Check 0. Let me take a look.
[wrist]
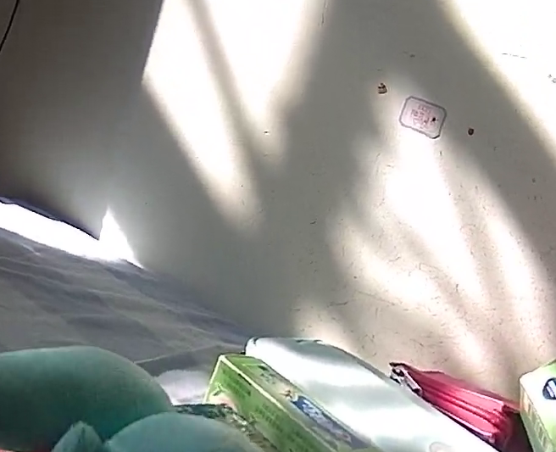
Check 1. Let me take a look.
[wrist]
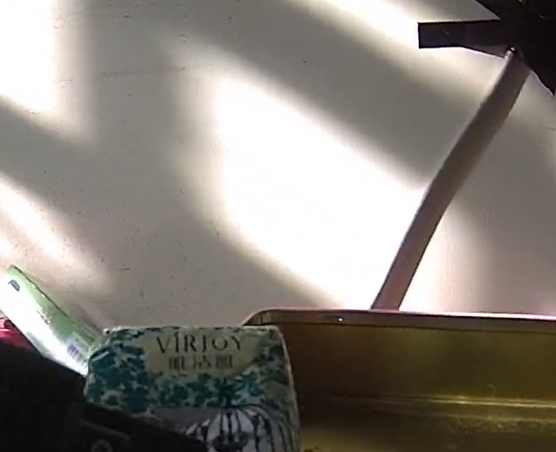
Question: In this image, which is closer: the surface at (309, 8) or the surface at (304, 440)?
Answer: Closer: the surface at (304, 440)

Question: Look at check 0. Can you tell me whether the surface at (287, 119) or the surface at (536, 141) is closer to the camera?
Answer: The surface at (536, 141) is in front.

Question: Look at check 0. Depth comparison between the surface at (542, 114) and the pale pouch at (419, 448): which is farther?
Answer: Looks like the surface at (542, 114).

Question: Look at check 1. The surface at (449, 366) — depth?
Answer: Approximately 38.3 centimetres.

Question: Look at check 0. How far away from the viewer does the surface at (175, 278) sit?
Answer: Maybe 57.5 centimetres.

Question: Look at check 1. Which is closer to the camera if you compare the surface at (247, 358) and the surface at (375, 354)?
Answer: The nearer one is the surface at (247, 358).

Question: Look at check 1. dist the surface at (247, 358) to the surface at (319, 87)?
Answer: Close to 30.4 centimetres.

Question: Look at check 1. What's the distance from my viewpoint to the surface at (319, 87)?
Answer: 42.7 centimetres from the camera.

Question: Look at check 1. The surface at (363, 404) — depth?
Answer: It's about 39.4 centimetres away.

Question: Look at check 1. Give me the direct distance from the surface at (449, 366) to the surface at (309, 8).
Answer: It comes to 25.4 centimetres.

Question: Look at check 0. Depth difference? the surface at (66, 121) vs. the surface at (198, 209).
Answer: 9.2 centimetres, approximately.

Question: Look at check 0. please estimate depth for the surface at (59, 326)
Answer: The camera is 38.1 centimetres from the surface at (59, 326).

